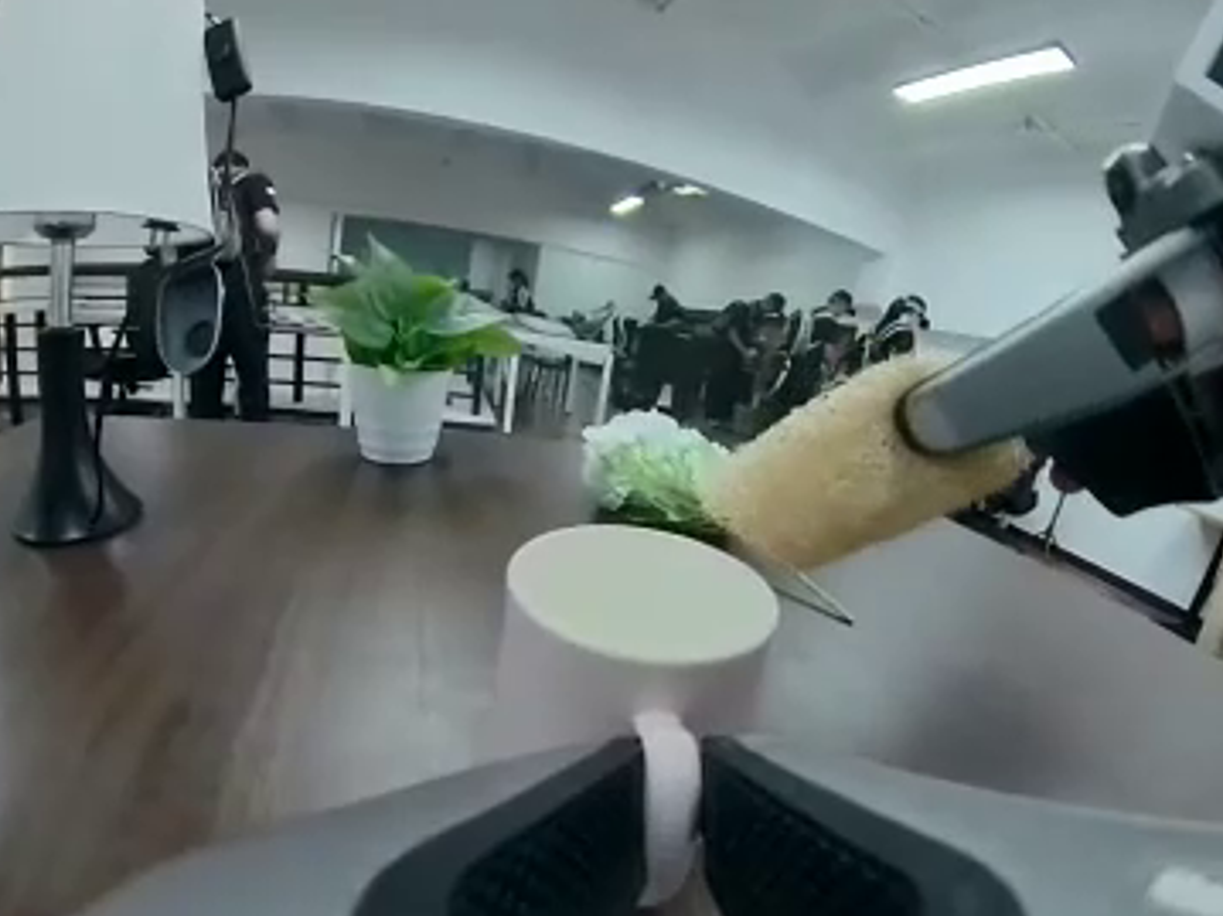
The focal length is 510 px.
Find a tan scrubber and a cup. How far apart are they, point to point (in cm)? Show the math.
Tan scrubber: pixel (829, 481), depth ≈ 16.8 cm
Cup: pixel (631, 628), depth ≈ 12.2 cm
Gap across the image ≈ 7.3 cm
Depth gap = 16.8 - 12.2 = 4.6 cm
Total distance = √(gap across the image² + depth gap²) = √(7.3² + 4.6²) = 8.6 cm
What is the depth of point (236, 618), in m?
0.21
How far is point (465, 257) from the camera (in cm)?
391.6
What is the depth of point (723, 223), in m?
4.43
